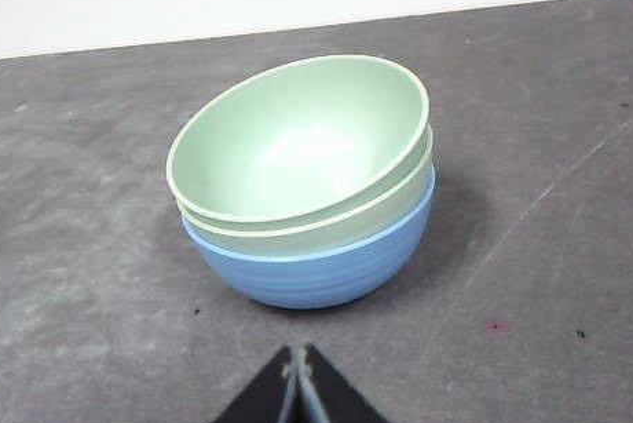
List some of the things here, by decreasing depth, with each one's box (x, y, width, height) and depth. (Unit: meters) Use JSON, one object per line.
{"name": "light green bowl", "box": [167, 55, 261, 175], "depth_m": 0.383}
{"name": "blue bowl", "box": [182, 167, 254, 142], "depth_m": 0.289}
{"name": "light green bowl", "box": [182, 130, 251, 126], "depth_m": 0.279}

